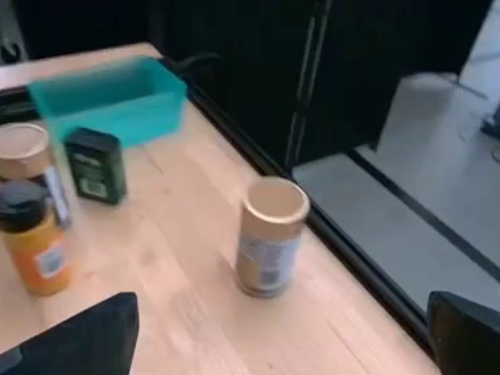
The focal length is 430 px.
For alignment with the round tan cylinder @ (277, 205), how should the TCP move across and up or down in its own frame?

Move 2.1 centimeters right and 5.1 centimeters down.

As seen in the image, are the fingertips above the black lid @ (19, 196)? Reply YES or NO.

NO.

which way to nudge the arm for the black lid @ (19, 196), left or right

Left, I think.

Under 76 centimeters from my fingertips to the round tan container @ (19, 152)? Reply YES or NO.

YES

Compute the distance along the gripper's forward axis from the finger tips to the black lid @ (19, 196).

Approx. 24.2 centimeters.

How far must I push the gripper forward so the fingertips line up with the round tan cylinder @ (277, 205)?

Around 26.4 centimeters forward.

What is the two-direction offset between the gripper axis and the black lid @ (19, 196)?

Go 19.3 centimeters left and 3.7 centimeters down.

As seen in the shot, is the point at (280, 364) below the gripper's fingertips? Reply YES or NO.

YES.

